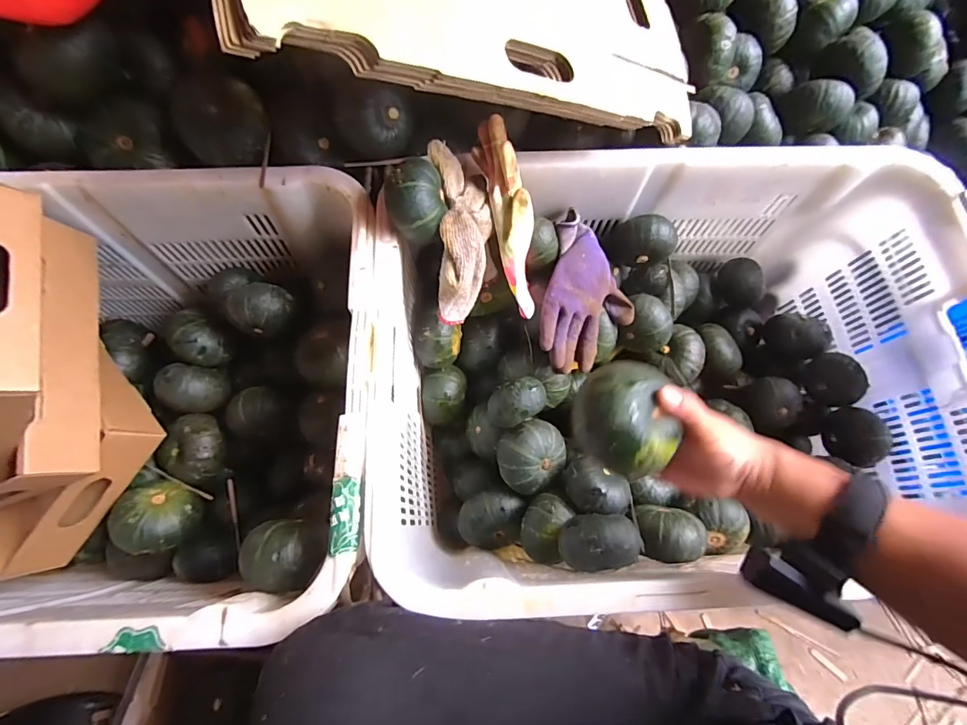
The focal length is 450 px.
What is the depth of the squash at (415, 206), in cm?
46.7
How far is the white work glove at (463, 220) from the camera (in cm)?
49.3
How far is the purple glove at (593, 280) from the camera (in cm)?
58.4
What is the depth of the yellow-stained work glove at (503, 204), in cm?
49.7
